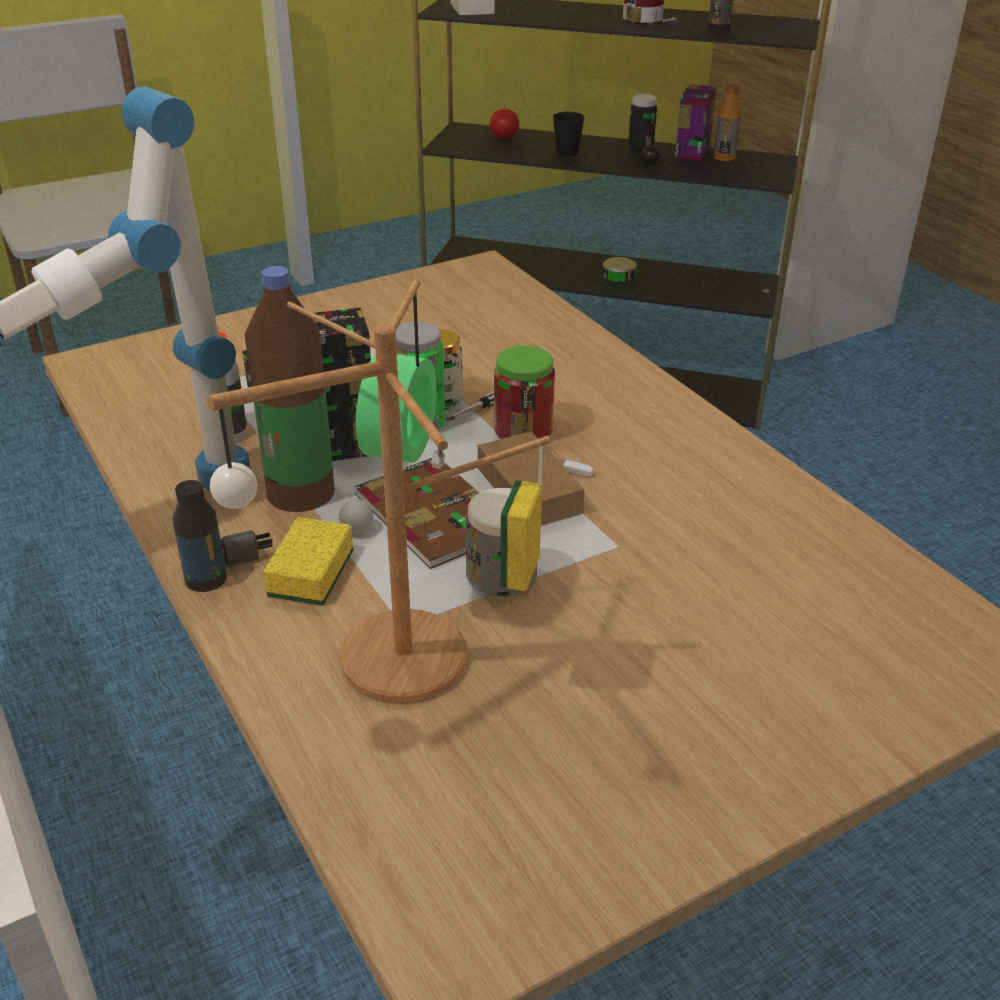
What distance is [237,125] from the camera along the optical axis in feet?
11.79

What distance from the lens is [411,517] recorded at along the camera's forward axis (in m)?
1.44

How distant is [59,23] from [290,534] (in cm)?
208.0

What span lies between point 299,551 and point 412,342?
34.8 centimetres

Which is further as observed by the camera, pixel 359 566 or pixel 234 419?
pixel 234 419

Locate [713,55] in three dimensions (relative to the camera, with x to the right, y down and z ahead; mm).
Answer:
(799, -1665, 4328)

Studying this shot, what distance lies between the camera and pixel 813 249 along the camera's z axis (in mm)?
3057

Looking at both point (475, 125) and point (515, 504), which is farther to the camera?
point (475, 125)

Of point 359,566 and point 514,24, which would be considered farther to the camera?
point 514,24

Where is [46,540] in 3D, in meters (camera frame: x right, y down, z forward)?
(-0.999, 0.089, 2.547)

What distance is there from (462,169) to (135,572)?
2175mm

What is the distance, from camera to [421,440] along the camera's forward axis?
46.98 inches

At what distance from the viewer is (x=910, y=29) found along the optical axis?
9.279ft

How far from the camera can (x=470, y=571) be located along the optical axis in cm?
133.9

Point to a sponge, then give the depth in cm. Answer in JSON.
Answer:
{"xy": [309, 561], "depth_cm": 133.0}

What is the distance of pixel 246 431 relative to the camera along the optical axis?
5.289ft

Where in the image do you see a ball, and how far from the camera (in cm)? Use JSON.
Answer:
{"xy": [233, 486], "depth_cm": 97.9}

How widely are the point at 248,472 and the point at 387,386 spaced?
0.15 m

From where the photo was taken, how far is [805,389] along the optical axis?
309.7cm
